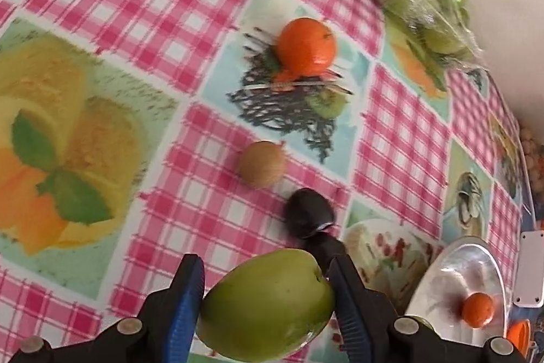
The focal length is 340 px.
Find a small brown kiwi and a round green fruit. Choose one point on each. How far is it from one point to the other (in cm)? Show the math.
Small brown kiwi: pixel (263, 160), depth ≈ 17.6 cm
Round green fruit: pixel (269, 306), depth ≈ 9.9 cm
Offset in the image plane ≈ 4.9 cm
Depth offset = 17.6 − 9.9 = 7.7 cm
Straight-line distance = √(offset in the image plane² + depth offset²) = √(4.9² + 7.7²) = 9.1 cm
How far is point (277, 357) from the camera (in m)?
0.104
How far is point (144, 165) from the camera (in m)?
0.165
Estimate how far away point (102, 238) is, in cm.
14.8
